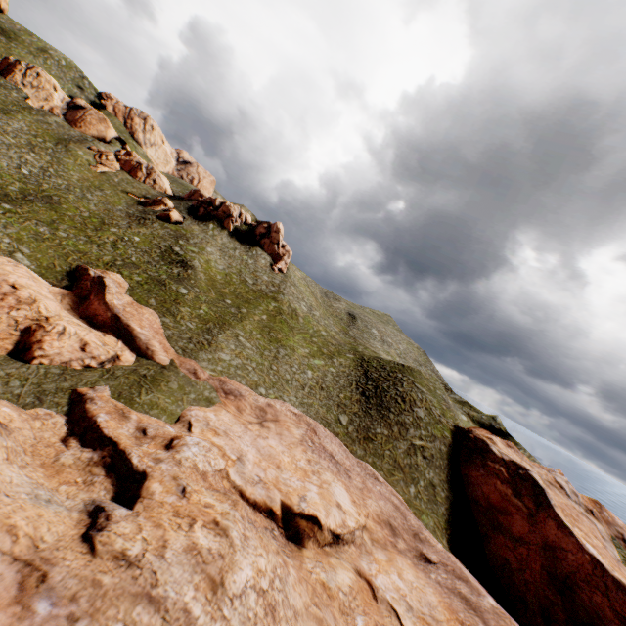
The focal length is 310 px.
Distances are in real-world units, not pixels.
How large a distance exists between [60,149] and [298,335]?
190 ft

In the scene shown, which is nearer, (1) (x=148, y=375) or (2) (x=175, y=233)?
(1) (x=148, y=375)

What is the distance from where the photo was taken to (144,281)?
40906mm

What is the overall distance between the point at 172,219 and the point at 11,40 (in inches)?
2787

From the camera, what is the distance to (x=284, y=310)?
53.4 m

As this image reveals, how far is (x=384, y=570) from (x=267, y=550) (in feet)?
31.9

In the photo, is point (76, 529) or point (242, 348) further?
point (242, 348)

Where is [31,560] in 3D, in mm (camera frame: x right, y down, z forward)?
(-9539, 8411, 10617)

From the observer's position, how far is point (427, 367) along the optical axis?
253 ft

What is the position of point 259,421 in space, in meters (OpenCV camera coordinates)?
(-4.86, 9.86, 28.55)

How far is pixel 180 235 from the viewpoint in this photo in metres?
56.1

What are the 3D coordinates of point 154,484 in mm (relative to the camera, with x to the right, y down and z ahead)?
(-7919, 8552, 15594)

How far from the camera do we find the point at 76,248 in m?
40.0

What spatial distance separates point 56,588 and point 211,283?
4194 centimetres

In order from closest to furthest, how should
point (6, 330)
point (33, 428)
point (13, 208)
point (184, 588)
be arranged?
point (184, 588), point (33, 428), point (6, 330), point (13, 208)

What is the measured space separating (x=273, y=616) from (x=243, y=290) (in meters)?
43.4

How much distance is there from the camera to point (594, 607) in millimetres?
25969

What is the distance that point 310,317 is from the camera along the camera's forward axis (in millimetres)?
57844

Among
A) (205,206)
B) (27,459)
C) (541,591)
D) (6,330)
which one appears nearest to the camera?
(27,459)

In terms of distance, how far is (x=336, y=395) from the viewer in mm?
39438

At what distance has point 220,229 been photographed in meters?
64.2

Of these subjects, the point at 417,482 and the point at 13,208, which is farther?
the point at 13,208

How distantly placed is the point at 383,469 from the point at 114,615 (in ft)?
87.7
